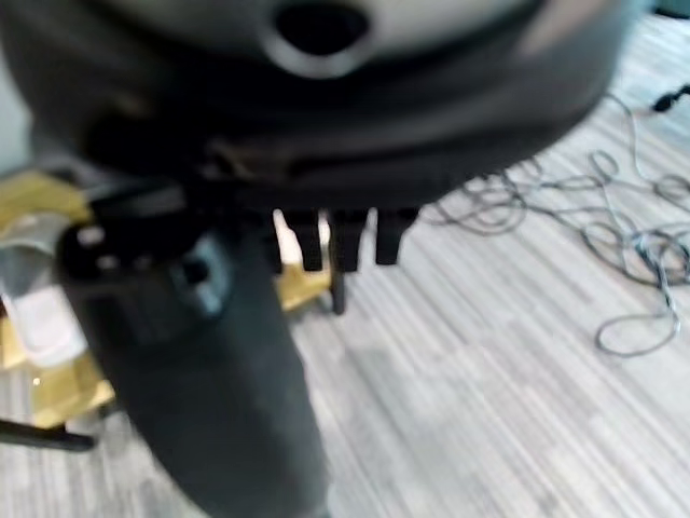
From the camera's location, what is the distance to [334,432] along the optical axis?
1.783ft

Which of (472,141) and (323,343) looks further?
(323,343)

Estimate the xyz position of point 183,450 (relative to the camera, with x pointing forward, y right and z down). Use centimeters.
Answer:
(7.1, -3.5, 3.9)

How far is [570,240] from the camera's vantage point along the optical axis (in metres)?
0.718

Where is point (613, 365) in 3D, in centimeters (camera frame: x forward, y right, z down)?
(58.0, 48.2, 17.1)

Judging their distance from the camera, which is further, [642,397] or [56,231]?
[642,397]

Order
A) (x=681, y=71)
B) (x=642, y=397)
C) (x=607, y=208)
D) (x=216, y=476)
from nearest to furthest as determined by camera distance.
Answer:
(x=216, y=476) < (x=642, y=397) < (x=607, y=208) < (x=681, y=71)

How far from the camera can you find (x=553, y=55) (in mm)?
41

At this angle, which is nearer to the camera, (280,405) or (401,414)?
(280,405)

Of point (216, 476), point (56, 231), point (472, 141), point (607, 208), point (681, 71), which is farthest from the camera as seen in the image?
point (681, 71)

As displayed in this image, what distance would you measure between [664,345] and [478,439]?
40.1 centimetres

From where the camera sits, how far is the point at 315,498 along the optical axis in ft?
0.332

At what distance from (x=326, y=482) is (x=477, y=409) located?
523mm

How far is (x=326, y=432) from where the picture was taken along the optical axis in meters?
0.544

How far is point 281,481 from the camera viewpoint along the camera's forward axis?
87 millimetres

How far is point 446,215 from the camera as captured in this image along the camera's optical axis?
0.770 m

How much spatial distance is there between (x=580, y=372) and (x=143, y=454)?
76.0cm

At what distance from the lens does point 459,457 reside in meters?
0.518

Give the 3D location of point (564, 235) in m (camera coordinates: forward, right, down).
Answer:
(0.723, 0.489, -0.075)

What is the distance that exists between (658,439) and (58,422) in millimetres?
935

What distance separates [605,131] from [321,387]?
101.1 centimetres

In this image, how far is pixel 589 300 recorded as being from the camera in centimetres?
64.4

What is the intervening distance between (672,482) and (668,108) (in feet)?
3.289
